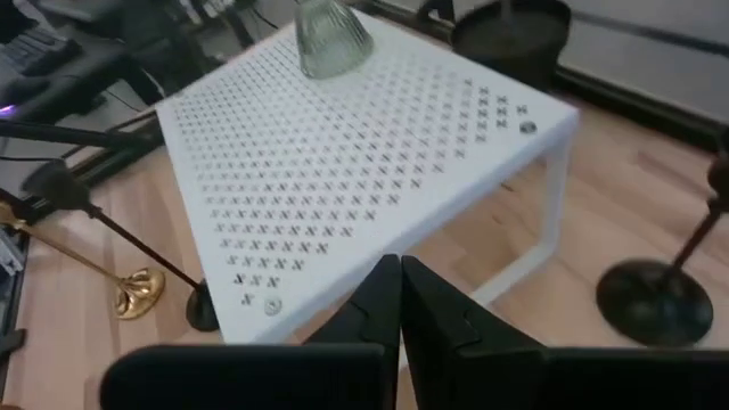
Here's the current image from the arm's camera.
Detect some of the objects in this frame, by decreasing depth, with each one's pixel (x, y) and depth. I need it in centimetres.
1. black keyboard: [38, 51], 96.6 cm
2. black computer mouse: [17, 91], 84.5 cm
3. gold candlestick holder: [137, 293], 43.5 cm
4. black pot: [527, 50], 36.0 cm
5. clear ribbed glass: [332, 41], 30.6 cm
6. black candlestick holder: [649, 302], 26.1 cm
7. black candlestick holder: [54, 182], 25.0 cm
8. white perforated metal shelf: [293, 186], 24.2 cm

